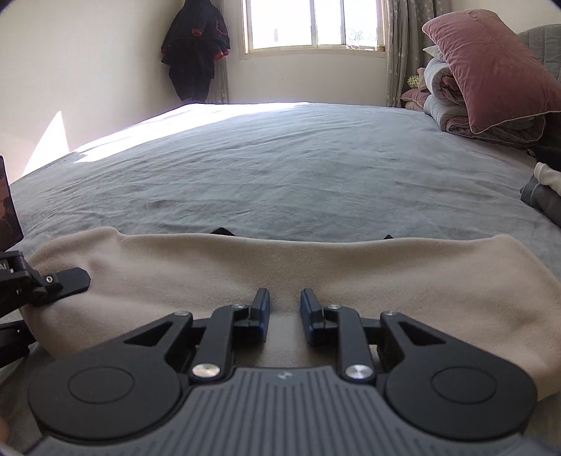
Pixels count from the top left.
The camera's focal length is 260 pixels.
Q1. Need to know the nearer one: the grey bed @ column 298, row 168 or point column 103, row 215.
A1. point column 103, row 215

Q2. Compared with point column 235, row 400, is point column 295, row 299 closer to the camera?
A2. no

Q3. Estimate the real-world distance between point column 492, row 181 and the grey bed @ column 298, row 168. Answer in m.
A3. 0.353 metres

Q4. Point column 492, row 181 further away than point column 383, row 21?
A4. no

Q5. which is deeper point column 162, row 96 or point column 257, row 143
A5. point column 162, row 96

